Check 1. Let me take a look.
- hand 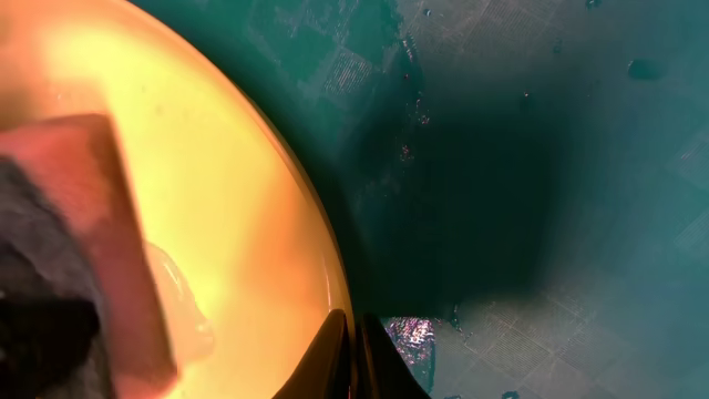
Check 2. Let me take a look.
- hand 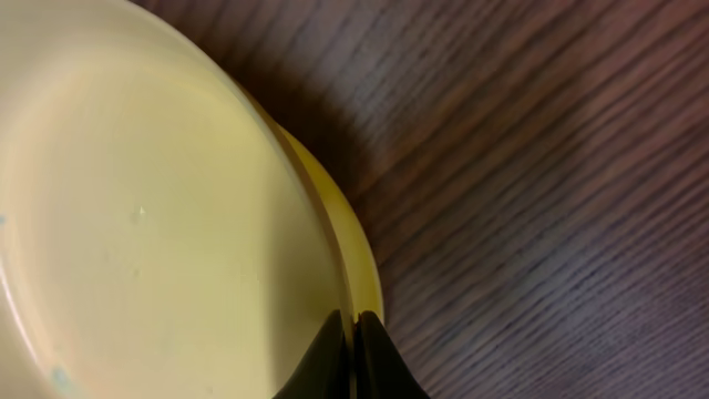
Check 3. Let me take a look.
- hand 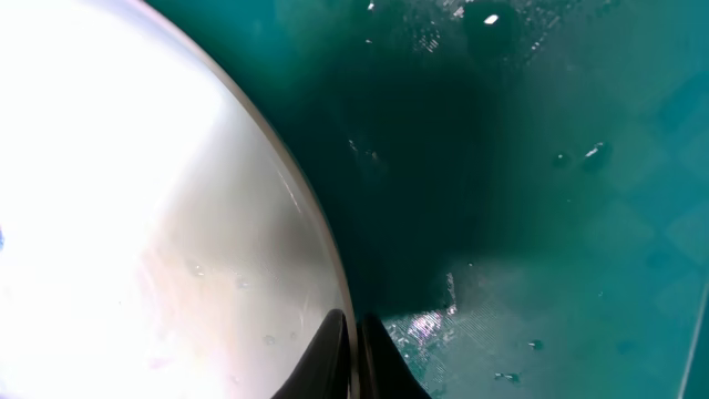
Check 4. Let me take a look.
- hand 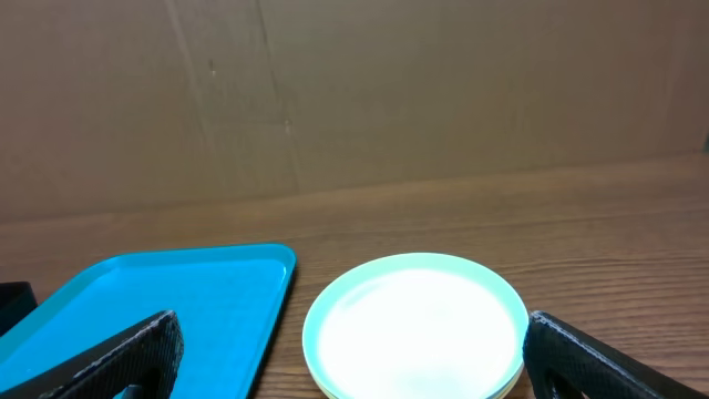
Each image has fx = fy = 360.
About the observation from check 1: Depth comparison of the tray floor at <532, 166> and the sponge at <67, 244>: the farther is the sponge.
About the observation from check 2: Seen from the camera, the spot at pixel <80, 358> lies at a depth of 13.9 centimeters.
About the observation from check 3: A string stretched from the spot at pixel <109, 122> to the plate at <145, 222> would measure 2.9 centimeters.
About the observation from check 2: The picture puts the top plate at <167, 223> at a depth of 11.3 centimeters.
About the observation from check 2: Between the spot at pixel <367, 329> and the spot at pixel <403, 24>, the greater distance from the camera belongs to the spot at pixel <403, 24>.
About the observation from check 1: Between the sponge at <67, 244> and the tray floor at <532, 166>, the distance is 14.1 centimeters.
